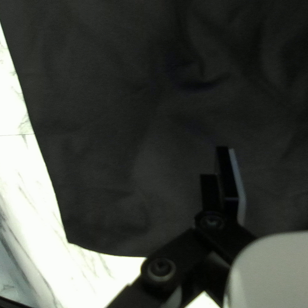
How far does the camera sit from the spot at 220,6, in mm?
Approximately 214 mm.
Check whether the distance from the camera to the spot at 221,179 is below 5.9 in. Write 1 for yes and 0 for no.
1
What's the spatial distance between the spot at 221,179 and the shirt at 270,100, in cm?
Approximately 12.2 cm.
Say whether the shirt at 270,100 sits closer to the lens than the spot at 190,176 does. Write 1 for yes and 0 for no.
1
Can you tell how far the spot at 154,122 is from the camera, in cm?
Approximately 27.5 cm.
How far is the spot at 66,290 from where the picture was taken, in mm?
Approximately 487 mm.
